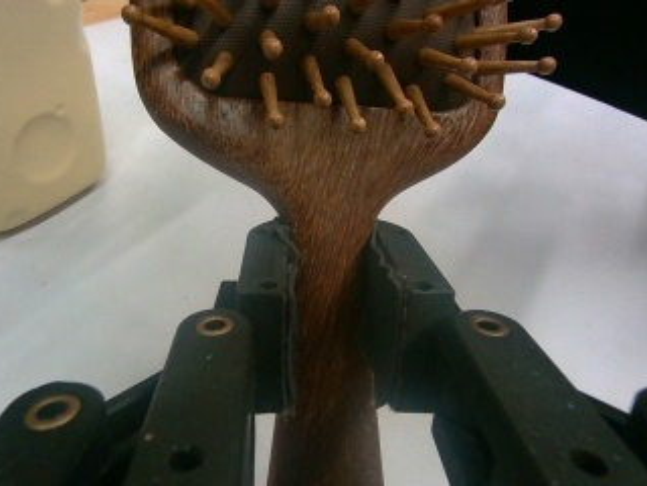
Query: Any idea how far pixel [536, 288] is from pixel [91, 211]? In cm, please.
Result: ~25.2 centimetres
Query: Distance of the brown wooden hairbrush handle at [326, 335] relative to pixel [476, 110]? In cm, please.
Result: ~5.8 centimetres
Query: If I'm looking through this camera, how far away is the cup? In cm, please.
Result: no cup in this image
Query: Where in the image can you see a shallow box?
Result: not in this picture
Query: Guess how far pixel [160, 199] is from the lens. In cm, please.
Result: ~24.6 centimetres
